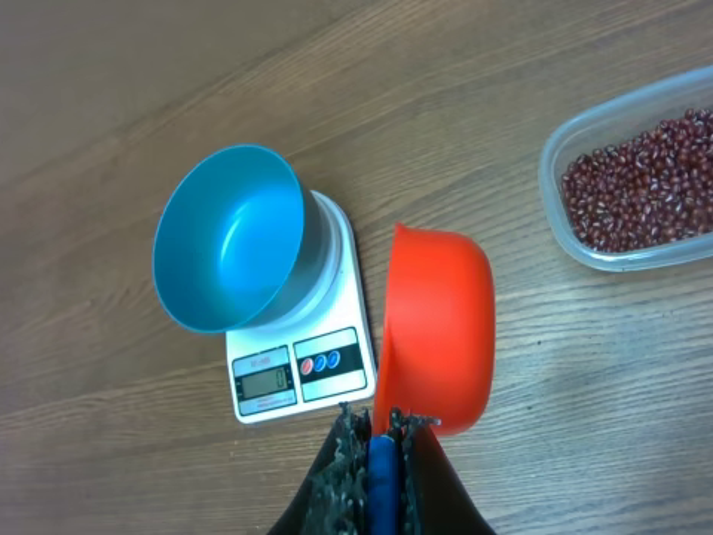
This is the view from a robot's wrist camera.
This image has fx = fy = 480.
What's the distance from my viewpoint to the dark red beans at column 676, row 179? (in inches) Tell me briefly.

About 12.2 inches from the camera.

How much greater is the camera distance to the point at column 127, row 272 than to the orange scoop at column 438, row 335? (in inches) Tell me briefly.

I'd say 20.7 inches.

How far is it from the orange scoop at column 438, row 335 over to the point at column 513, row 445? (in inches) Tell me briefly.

Somewhere around 11.8 inches.

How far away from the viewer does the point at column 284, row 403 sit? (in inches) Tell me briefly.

That's 17.9 inches.

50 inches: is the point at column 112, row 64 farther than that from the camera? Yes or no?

No.

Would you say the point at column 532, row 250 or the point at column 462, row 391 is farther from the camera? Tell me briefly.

It would be the point at column 532, row 250.

